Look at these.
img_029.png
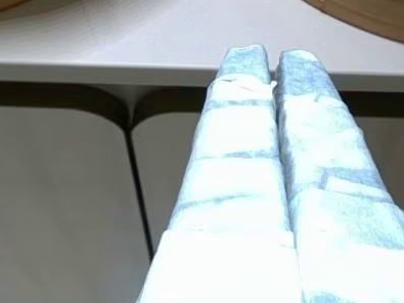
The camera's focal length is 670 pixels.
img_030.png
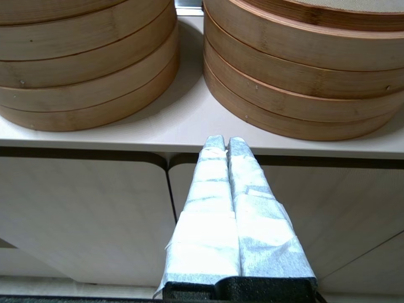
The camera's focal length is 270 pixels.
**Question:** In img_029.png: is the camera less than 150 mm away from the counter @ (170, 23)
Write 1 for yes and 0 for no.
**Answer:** 0

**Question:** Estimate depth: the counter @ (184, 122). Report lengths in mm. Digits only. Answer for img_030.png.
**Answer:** 346

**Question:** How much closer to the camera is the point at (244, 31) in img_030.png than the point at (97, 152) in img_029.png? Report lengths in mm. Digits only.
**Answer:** 141

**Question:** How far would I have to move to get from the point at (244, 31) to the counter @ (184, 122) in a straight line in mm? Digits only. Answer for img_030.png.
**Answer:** 133

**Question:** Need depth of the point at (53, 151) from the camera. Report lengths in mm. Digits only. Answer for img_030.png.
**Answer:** 355

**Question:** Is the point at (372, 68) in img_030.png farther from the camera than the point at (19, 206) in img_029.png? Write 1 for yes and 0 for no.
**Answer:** 0

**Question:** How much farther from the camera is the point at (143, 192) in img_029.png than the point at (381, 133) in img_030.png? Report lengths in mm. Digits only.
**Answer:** 112

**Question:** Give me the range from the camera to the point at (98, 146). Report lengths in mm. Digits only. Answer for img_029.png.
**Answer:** 390

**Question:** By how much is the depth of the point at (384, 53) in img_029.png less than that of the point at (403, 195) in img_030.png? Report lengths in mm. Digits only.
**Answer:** 79

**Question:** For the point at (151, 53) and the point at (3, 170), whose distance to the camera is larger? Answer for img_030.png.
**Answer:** point at (3, 170)

